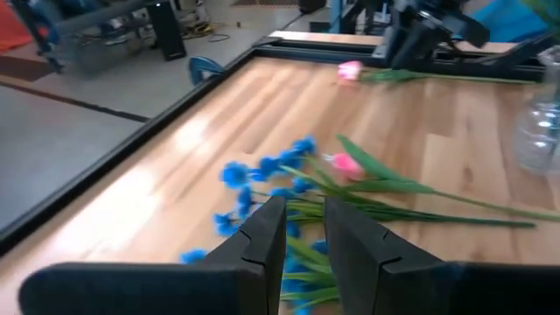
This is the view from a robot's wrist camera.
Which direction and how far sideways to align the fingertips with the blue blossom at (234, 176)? 71 mm left
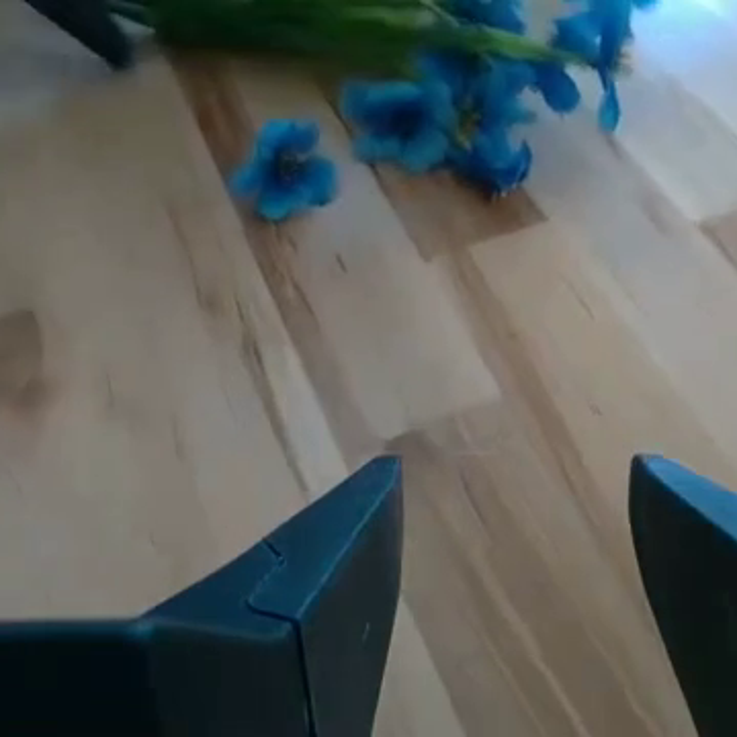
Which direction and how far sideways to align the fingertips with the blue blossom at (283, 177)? 68 mm left
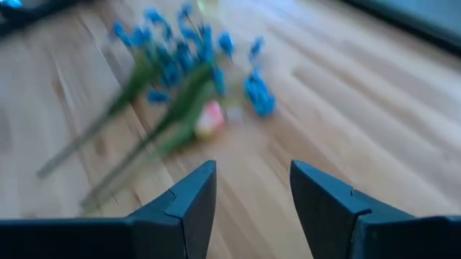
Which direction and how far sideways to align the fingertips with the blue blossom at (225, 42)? 29 mm left
